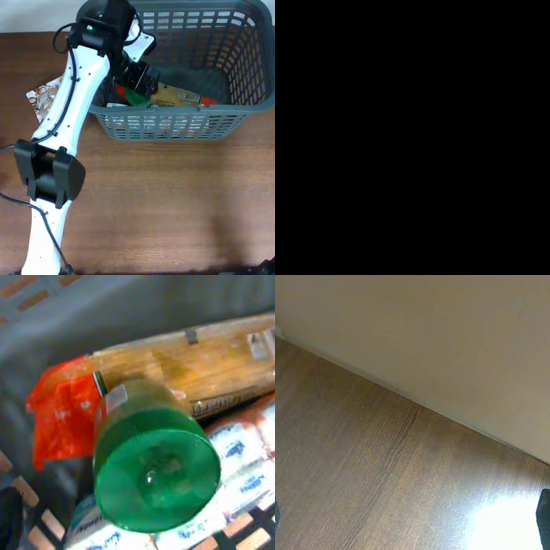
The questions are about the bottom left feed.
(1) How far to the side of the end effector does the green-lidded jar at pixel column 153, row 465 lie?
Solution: 0.006 m to the left
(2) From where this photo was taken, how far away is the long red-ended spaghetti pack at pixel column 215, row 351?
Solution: roughly 0.189 m
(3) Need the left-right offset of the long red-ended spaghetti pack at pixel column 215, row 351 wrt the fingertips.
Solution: 0.035 m to the right
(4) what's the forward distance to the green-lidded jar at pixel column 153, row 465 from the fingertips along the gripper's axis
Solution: roughly 0.012 m
